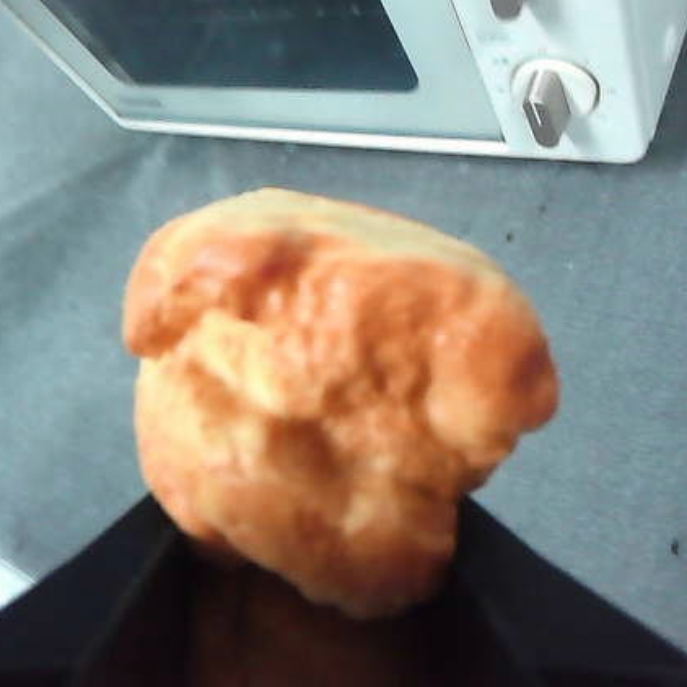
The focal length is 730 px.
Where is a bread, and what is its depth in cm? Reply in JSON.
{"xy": [329, 396], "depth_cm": 7.7}
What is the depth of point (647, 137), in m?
0.330
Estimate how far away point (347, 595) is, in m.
0.077
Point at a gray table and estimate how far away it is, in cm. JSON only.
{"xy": [679, 363], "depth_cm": 31.8}
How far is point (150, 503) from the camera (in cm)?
9.9
